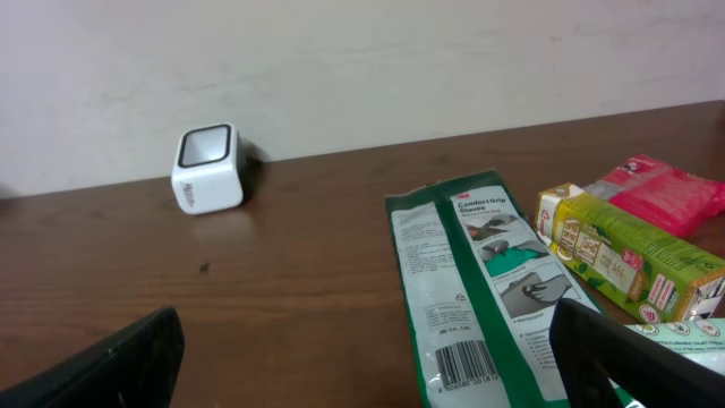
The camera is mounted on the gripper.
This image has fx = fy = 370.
The straight-line distance between the gripper tips and the green-and-white package @ (484, 278) is 24.3 cm.
Along the tool axis, the pink pouch @ (673, 198) sits beyond the tool tip by 23.2 cm.
With the gripper as reference, the pink pouch @ (673, 198) sits to the right.
